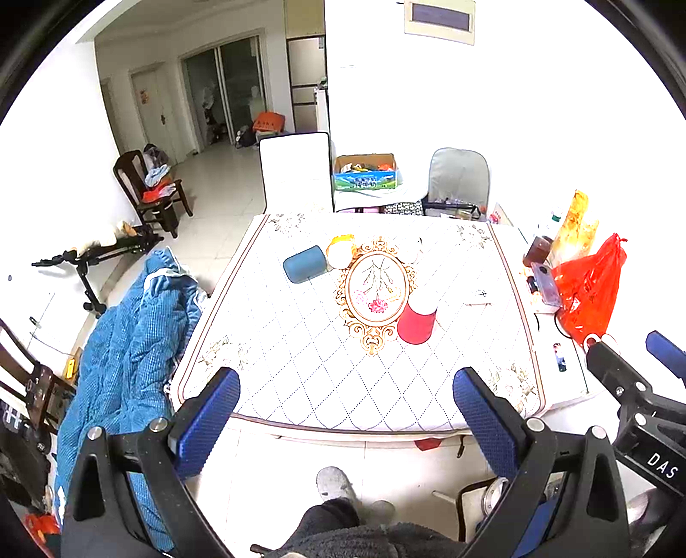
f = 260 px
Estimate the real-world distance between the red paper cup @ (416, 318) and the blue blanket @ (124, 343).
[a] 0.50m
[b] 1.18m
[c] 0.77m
[b]
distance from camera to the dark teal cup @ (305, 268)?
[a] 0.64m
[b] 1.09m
[a]
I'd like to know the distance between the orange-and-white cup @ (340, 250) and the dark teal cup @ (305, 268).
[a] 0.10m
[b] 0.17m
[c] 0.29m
[a]
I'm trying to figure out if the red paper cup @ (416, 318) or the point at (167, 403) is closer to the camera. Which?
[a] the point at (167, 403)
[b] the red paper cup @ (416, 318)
[b]
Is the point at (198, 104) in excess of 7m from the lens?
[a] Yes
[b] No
[b]
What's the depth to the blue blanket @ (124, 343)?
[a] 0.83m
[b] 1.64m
[a]
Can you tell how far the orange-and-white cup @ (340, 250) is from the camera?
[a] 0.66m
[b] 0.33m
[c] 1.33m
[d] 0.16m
[a]
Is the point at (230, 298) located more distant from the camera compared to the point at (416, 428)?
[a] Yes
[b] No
[a]
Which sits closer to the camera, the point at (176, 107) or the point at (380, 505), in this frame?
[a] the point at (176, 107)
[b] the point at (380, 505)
[b]
